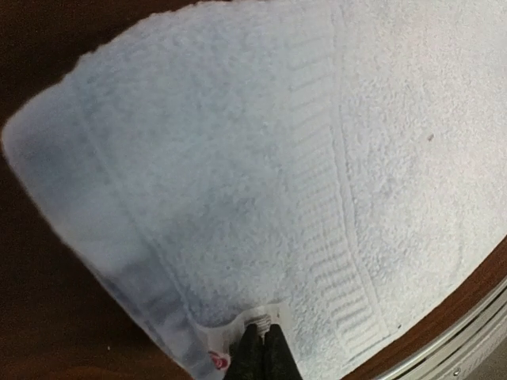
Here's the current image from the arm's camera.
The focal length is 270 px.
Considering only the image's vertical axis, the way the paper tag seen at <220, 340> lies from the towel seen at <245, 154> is down.
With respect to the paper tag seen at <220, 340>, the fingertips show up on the right side of the frame.
